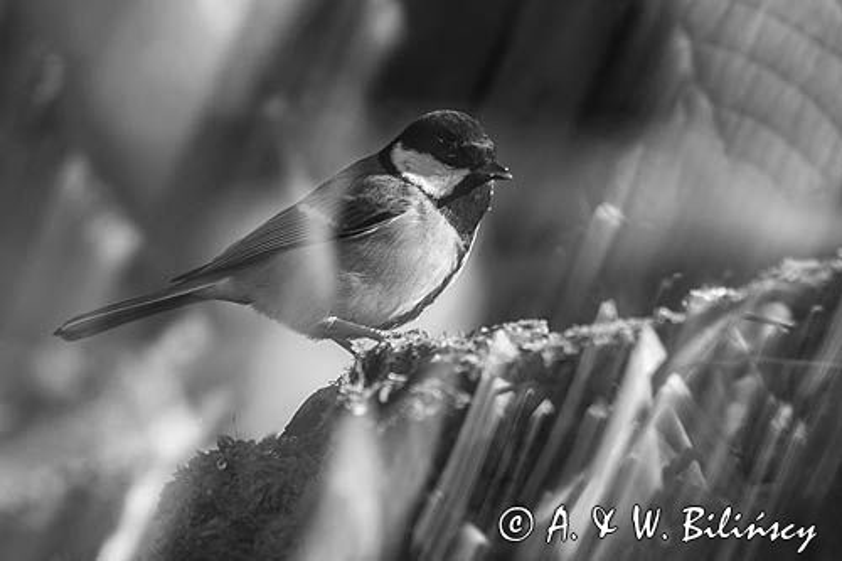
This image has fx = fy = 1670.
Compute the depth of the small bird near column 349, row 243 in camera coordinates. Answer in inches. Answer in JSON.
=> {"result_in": 18.3}
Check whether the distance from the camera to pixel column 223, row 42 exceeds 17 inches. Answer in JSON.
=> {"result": false}
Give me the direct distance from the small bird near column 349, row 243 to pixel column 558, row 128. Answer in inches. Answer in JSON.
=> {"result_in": 5.2}
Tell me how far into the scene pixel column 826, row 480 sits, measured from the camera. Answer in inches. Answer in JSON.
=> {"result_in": 12.5}
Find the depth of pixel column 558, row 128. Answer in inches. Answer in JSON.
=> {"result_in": 13.5}
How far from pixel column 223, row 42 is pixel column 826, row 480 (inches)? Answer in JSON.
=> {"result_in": 5.7}
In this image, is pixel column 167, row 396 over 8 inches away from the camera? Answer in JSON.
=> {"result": true}
